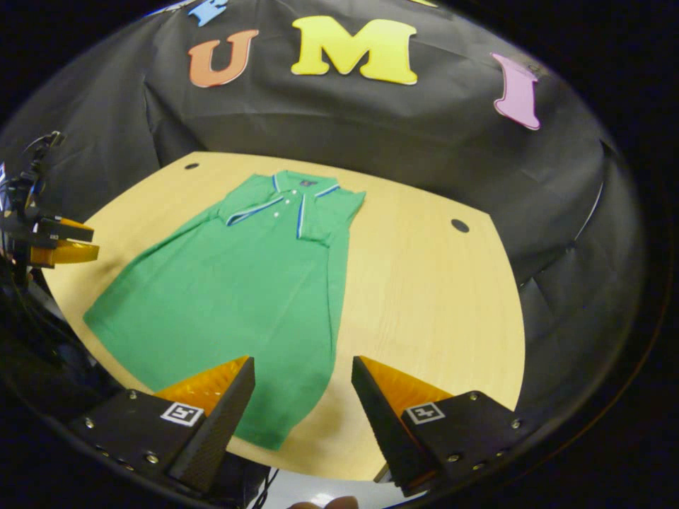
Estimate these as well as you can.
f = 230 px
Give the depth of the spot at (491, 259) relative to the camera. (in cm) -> approx. 44.2 cm
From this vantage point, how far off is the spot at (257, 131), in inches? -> approx. 24.7 in
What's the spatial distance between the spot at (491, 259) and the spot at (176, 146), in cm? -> approx. 119.1 cm
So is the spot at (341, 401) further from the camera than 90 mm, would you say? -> yes
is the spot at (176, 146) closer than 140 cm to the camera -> yes
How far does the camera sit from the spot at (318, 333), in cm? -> approx. 27.0 cm
